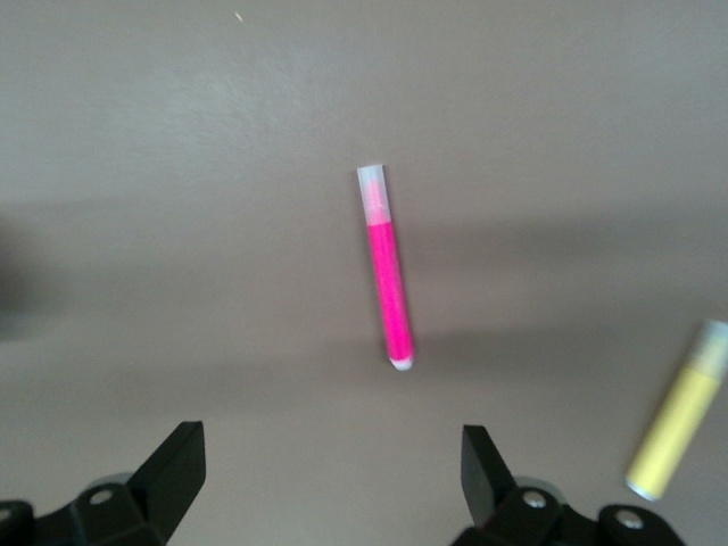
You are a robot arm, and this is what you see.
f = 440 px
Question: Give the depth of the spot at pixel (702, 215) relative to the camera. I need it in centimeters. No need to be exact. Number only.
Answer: 26

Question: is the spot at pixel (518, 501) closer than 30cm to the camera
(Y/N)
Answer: Y

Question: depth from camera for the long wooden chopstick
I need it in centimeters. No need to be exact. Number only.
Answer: long wooden chopstick not visible

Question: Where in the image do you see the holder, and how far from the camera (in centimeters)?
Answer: not found

